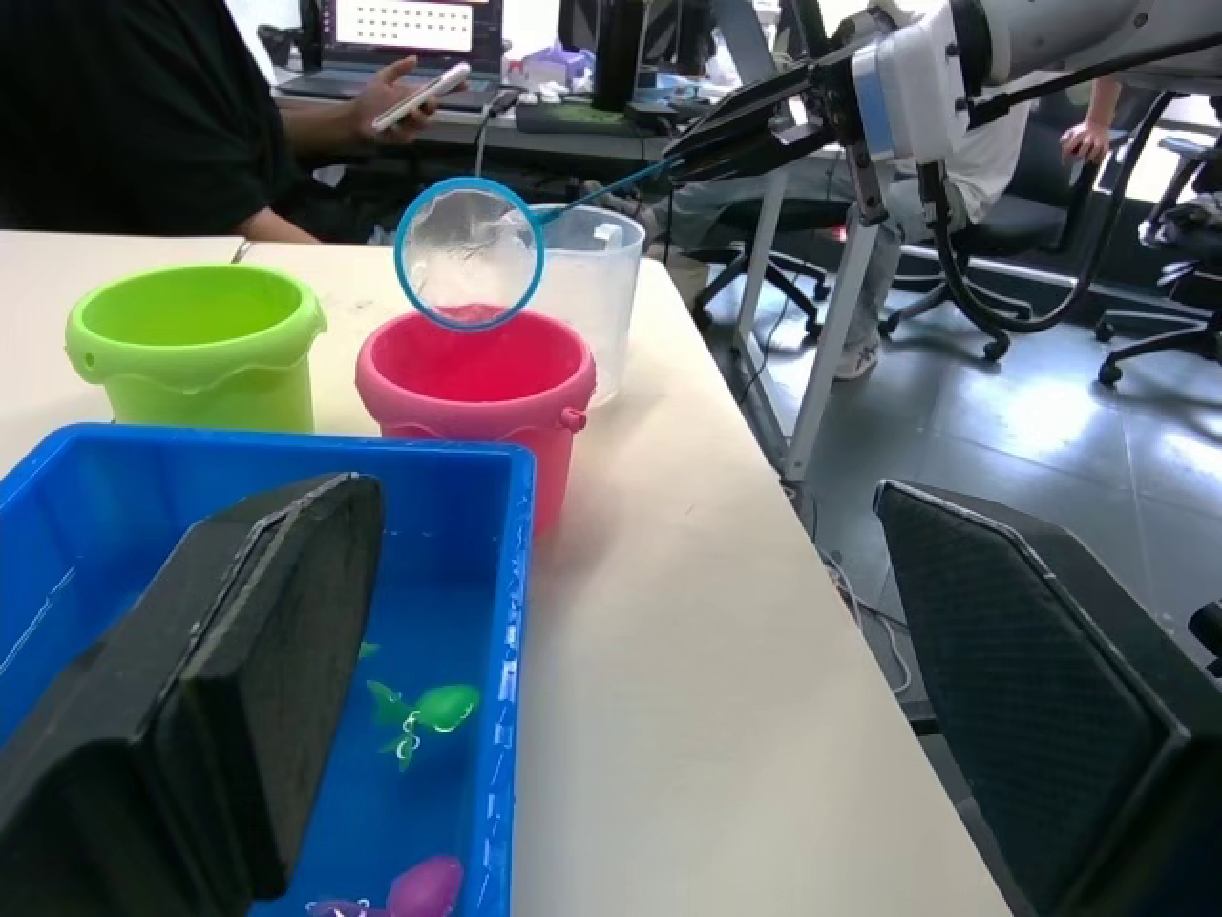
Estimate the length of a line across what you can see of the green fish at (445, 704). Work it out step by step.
Actual size: about 2.0 cm
Opposite edges: (426, 724), (467, 684)
Apparent size = sqrt((467 - 426)^2 + (724 - 684)^2) = 57 px
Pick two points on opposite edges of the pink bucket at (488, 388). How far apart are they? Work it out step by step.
Actual size: about 10.2 cm
Opposite edges: (387, 323), (571, 442)
Apparent size = sqrt((571 - 387)^2 + (442 - 323)^2) = 219 px
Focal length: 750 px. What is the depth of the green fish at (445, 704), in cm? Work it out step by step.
Depth = focal length * actual size / apparent size = 750 * 2.0 / 57 = 26.3 cm
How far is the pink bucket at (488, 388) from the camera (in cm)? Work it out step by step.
Depth = focal length * actual size / apparent size = 750 * 10.2 / 219 = 34.9 cm
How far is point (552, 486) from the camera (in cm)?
34.2
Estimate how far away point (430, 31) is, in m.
1.282
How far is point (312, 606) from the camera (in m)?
0.071
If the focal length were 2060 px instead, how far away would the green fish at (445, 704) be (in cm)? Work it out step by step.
Depth = focal length * actual size / apparent size = 2060 * 2.0 / 57 = 72.3 cm
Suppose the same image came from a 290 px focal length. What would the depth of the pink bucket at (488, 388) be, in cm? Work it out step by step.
Depth = focal length * actual size / apparent size = 290 * 10.2 / 219 = 13.5 cm
